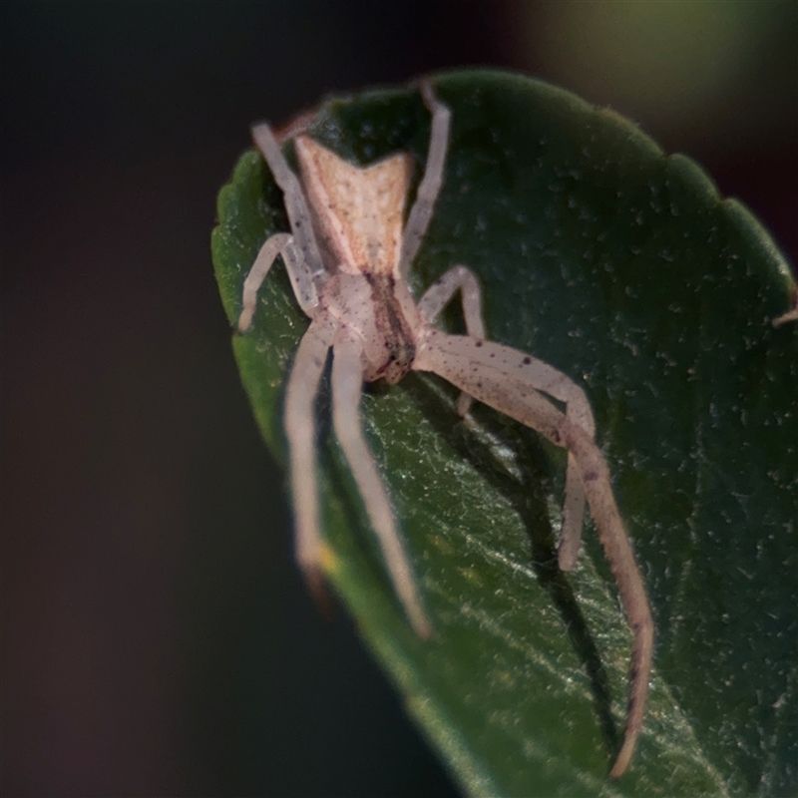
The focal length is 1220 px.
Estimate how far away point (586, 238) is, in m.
0.025
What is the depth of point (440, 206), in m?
0.027
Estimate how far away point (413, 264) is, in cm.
2.8
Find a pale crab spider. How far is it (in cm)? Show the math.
Pixel: (403, 338)
Edges: (263, 124), (637, 732)
Apparent size = sqrt((637 - 263)^2 + (732 - 124)^2) = 714 px
Actual size ≈ 1.5 cm
Distance = focal length * actual size / apparent size = 1220 * 1.5 / 714 = 2.6 cm
